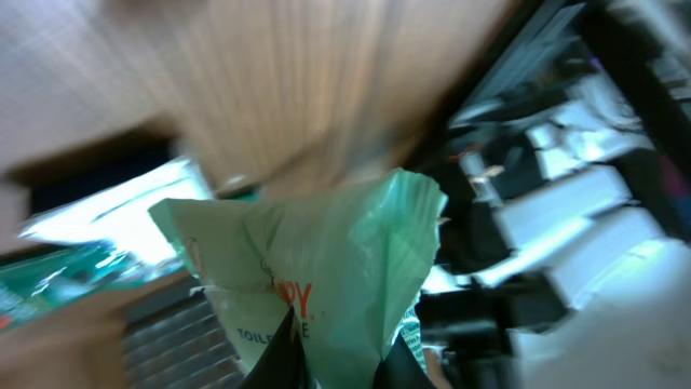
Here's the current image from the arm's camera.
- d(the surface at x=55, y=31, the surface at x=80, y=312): 52.0 cm
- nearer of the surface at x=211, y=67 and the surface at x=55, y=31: the surface at x=55, y=31
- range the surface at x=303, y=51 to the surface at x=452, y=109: 22.3 cm
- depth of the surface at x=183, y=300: 54.0 cm
